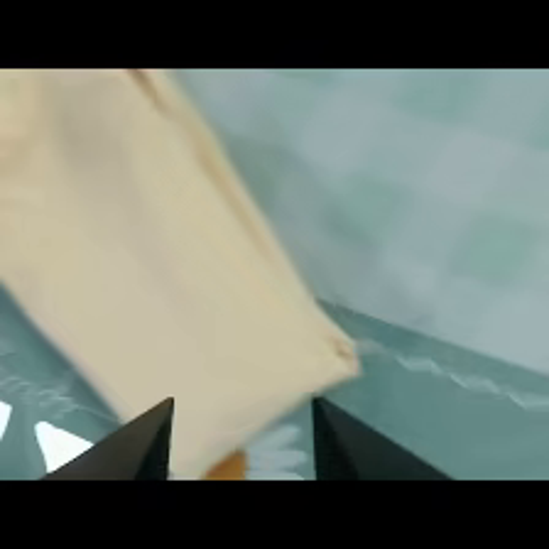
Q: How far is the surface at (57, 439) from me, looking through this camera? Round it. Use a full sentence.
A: From the viewpoint of this photo, the surface at (57, 439) is 0.45 m away.
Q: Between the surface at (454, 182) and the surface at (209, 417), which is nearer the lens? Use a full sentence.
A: Between the surface at (209, 417) and the surface at (454, 182), the lens is nearest to the surface at (454, 182).
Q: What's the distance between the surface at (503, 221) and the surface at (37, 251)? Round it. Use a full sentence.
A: The segment joining the surface at (503, 221) and the surface at (37, 251) has a length of 0.30 m.
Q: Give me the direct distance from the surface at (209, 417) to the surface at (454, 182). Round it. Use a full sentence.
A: Taking depth into account, the surface at (209, 417) and the surface at (454, 182) are 0.21 m apart.
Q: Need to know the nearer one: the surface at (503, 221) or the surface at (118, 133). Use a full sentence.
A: Of the surface at (503, 221) and the surface at (118, 133), the camera is closer to the surface at (503, 221).
